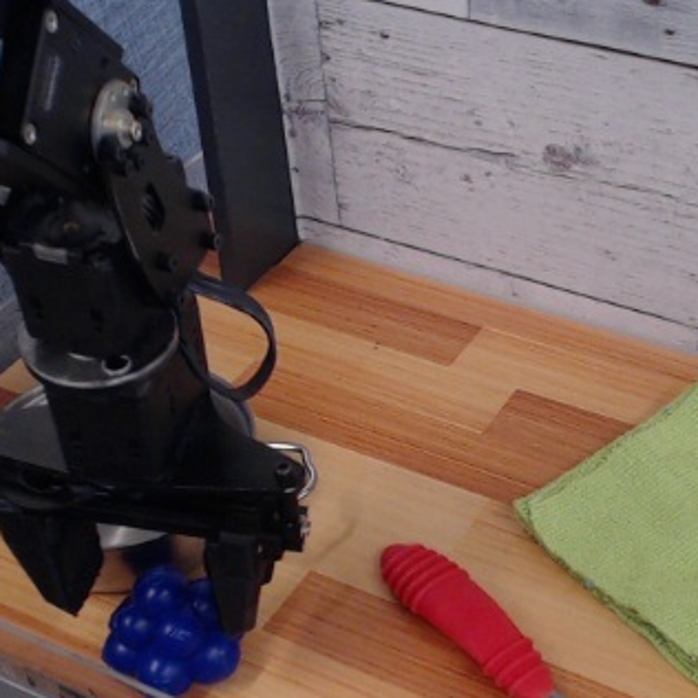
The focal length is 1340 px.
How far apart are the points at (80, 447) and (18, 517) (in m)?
0.04
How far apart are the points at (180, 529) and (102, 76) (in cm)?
14.8
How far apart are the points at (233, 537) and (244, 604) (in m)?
0.03
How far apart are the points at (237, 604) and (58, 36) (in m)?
0.18
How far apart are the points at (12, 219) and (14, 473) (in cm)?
8.6
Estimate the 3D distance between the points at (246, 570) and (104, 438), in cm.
5.7
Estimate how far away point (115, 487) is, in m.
0.37
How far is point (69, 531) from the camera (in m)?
0.41
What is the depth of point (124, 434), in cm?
35.9
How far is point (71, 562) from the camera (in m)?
0.42
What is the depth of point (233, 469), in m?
0.38
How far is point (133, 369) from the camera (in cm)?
33.9
